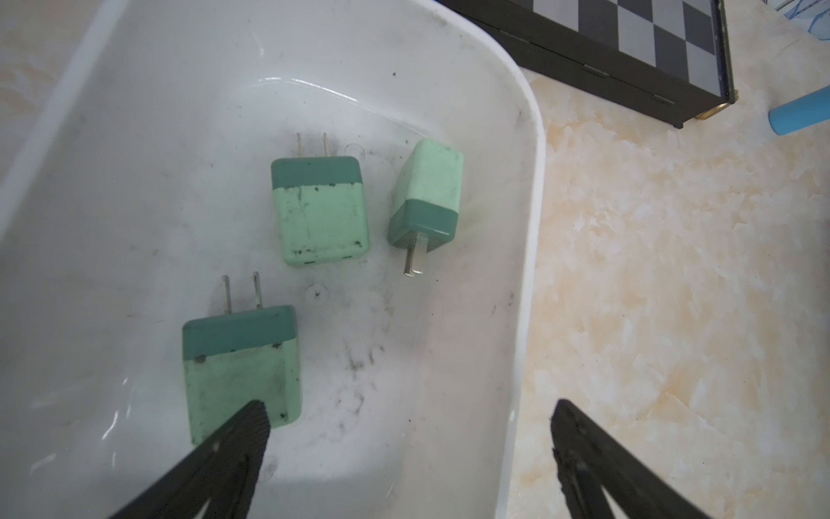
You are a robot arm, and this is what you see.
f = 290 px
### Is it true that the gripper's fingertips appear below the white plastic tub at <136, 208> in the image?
Yes

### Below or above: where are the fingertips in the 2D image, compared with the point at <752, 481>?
Above

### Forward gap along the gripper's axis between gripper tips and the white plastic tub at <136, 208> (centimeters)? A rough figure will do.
Around 5 cm

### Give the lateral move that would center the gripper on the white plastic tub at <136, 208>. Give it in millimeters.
Left 109 mm

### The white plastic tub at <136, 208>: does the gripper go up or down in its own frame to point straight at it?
Up

